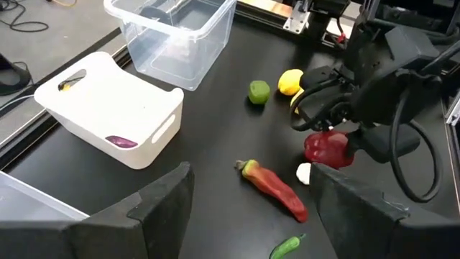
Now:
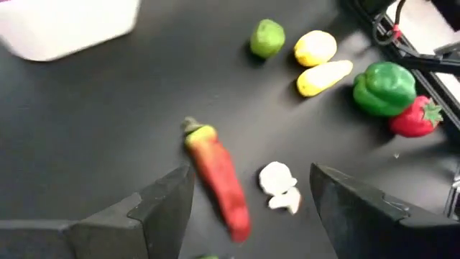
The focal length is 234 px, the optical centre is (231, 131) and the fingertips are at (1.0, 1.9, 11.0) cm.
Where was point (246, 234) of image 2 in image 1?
[306, 214]
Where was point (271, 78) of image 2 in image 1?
[272, 112]
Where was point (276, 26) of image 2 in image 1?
[260, 82]
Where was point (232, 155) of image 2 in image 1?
[274, 170]
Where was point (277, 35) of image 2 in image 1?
[264, 87]
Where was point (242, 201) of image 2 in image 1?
[293, 194]
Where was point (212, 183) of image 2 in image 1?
[269, 192]
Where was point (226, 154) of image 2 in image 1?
[270, 171]
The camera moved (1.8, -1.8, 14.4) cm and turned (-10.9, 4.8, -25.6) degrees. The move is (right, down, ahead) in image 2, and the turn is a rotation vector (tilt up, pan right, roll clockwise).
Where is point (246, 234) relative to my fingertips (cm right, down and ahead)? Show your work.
In image 1: (306, 214)
Lens distortion: small
Corrected for the turn = (306, 214) rotated by (10.9, -4.8, 25.6) degrees = (252, 185)
Parallax in y = 185 - 234 = -49 px
Pixels from centre = 185 - 131 = 54 px
Depth = (focal length × move down - pixels from centre × move ahead) / parallax = (234 × (-1.8) - 54 × 14.4) / (-49) = (-421.2 - 777.6) / (-49) = -1198.8 / (-49) = 24.5 cm
Right of the camera = (x - centre x) × depth / focal length = (246 - 231) × 24.5 / 234 = 1.6 cm
Down from the camera = (y - centre y) × depth / focal length = (234 - 131) × 24.5 / 234 = 10.8 cm
From the fingertips = (right, down, depth) - fingertips = (1.6, 10.8, 24.5) - (1.0, 1.9, 11.0) = (0.6, 8.9, 13.5) cm
Between the fingers? no
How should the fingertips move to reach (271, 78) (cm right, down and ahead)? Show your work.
In image 1: (272, 112)
Lens distortion: small
Corrected for the turn = (272, 112) rotated by (10.9, -4.8, 25.6) degrees = (268, 84)
Parallax in y = 84 - 78 = 6 px, too small to triangulate
Estimated depth ≈ 33.8 cm
Right of the camera ≈ 5.7 cm
Down from the camera ≈ -7.8 cm
From the fingertips = (right, down, depth) - fingertips = (5.7, -7.8, 33.8) - (1.0, 1.9, 11.0) = (4.7, -9.7, 22.8) cm
Between the fingers? no
